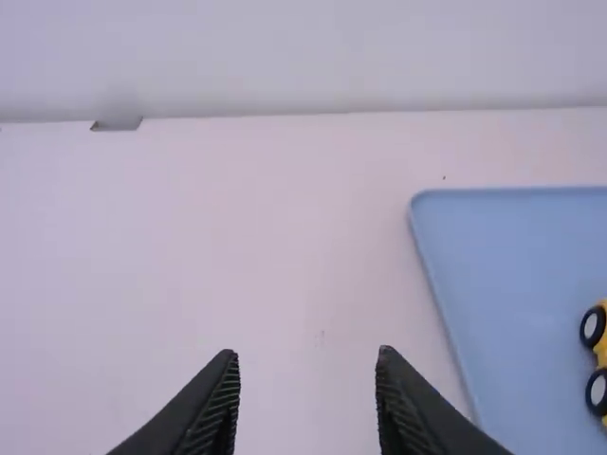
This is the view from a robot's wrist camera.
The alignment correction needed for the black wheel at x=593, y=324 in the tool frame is 195 millimetres to the right and 93 millimetres down.
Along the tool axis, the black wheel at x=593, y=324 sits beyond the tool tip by 128 millimetres.
